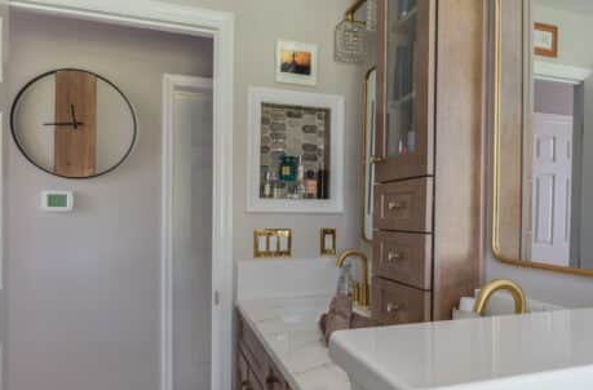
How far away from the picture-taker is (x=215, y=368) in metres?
2.12

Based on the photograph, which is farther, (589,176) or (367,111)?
(367,111)

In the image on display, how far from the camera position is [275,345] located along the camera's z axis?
4.57ft

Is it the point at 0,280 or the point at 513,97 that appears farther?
the point at 0,280

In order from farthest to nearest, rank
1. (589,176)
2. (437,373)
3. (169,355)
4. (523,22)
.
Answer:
(169,355)
(523,22)
(589,176)
(437,373)

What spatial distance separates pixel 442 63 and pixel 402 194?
1.22 feet

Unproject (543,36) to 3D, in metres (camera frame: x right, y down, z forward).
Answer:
(0.60, -0.38, 1.09)

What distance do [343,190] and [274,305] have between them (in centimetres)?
63

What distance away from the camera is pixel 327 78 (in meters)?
2.28

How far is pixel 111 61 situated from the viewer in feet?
9.70

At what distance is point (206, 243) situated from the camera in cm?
310

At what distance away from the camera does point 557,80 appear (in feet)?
3.40

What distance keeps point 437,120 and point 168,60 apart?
7.27 ft

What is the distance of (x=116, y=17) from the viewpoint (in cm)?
209

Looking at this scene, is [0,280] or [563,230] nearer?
[563,230]

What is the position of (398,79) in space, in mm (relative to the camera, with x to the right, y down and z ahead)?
(315, -349, 1429)

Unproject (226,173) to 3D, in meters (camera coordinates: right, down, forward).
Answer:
(-0.29, -0.09, 2.13)

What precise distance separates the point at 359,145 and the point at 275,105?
0.43 metres

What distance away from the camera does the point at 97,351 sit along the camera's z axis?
2892mm

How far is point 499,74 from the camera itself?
3.96ft

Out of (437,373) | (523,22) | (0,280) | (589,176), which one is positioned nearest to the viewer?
(437,373)

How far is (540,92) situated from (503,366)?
0.89m

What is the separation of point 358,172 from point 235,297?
2.65ft
